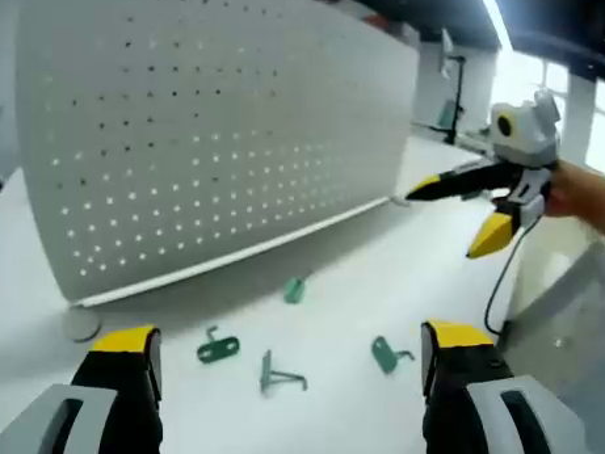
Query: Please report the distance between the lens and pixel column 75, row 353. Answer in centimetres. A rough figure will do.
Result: 20
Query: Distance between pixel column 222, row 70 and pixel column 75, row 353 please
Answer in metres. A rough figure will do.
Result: 0.35
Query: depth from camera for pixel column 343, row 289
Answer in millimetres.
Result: 367
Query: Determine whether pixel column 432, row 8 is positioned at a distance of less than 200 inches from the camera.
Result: Yes
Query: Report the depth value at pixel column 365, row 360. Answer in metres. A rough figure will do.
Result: 0.27
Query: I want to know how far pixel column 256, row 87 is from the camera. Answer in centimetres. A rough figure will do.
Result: 30
